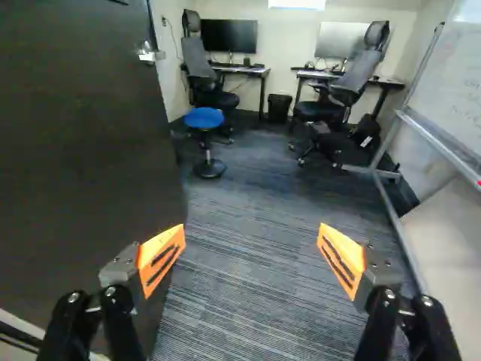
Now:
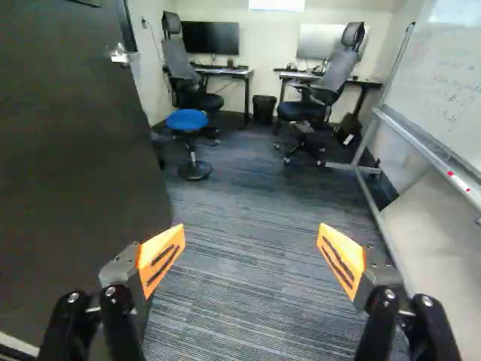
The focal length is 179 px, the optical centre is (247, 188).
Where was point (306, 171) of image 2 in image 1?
[321, 173]
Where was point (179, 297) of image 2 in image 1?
[193, 294]
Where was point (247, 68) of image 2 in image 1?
[264, 66]
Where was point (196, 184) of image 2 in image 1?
[210, 182]
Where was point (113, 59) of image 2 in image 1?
[140, 57]
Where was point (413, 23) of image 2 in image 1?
[442, 23]
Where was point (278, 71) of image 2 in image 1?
[295, 70]
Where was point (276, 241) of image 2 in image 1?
[290, 243]
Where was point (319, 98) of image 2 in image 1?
[337, 98]
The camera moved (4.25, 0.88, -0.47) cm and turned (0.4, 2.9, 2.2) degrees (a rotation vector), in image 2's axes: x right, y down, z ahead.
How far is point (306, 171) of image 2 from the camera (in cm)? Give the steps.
Match in image 1: (321, 173)
Lens distortion: small
With the camera's turn undone = (321, 173) rotated by (-0.4, -2.9, -2.2) degrees = (310, 172)
Parallax in x = 310 - 306 = 4 px, too small to triangulate
Estimated depth ≈ 191.4 cm
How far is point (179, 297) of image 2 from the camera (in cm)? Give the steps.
Match in image 1: (193, 294)
Lens distortion: small
With the camera's turn undone = (193, 294) rotated by (-0.4, -2.9, -2.2) degrees = (187, 300)
Parallax in x = 187 - 179 = 8 px, too small to triangulate
Estimated depth ≈ 92.8 cm
